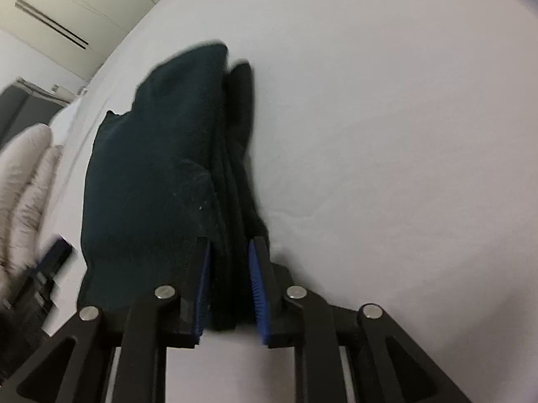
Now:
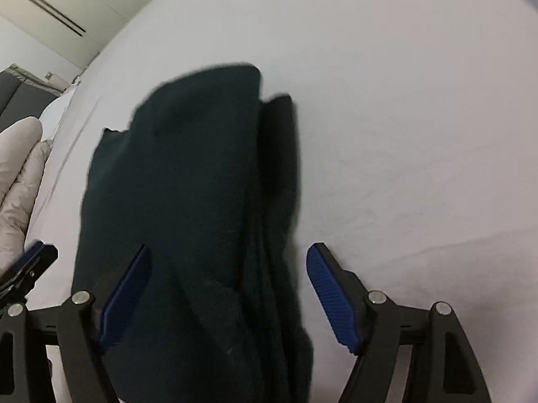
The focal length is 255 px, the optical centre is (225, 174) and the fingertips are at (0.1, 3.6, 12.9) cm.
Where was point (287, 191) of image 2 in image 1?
[244, 120]
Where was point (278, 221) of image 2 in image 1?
[242, 139]
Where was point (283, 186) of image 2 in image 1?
[241, 117]
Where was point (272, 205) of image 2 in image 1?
[236, 128]
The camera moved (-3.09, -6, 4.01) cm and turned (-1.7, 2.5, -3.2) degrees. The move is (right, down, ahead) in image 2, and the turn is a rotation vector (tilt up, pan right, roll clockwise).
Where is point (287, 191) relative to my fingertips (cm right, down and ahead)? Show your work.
Match in image 1: (244, 120)
Lens distortion: small
Without the rotation = (244, 120) rotated by (1.7, -2.5, 3.2) degrees = (236, 113)
Disparity in y = 113 - 191 = -78 px
Pixels from centre = 113 - 174 = -61 px
Depth = (focal length * move down - pixels from centre * move ahead) / disparity = (255 * (-6) - (-61) * 4.01) / (-78) = (-1530 - (-244.61)) / (-78) = -1285.39 / (-78) = 16.5 cm
Right of the camera = (x - centre x) * depth / focal length = (287 - 225) * 16.5 / 255 = 4.0 cm
Down from the camera = (y - centre y) * depth / focal length = (191 - 174) * 16.5 / 255 = 1.1 cm
Offset = (right, down, depth) - fingertips = (4.0, 1.1, 16.5) - (0.1, 3.6, 12.9) = (3.9, -2.5, 3.6) cm
Is that point where the fingertips would close? no
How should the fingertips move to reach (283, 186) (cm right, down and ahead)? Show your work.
Match in image 1: (241, 117)
Lens distortion: small
Without the rotation = (241, 117) rotated by (1.7, -2.5, 3.2) degrees = (233, 110)
Disparity in y = 110 - 186 = -76 px
Pixels from centre = 110 - 174 = -64 px
Depth = (focal length * move down - pixels from centre * move ahead) / disparity = (255 * (-6) - (-64) * 4.01) / (-76) = (-1530 - (-256.64)) / (-76) = -1273.36 / (-76) = 16.8 cm
Right of the camera = (x - centre x) * depth / focal length = (283 - 225) * 16.8 / 255 = 3.8 cm
Down from the camera = (y - centre y) * depth / focal length = (186 - 174) * 16.8 / 255 = 0.8 cm
Offset = (right, down, depth) - fingertips = (3.8, 0.8, 16.8) - (0.1, 3.6, 12.9) = (3.7, -2.8, 3.9) cm
Is that point where the fingertips would close? no
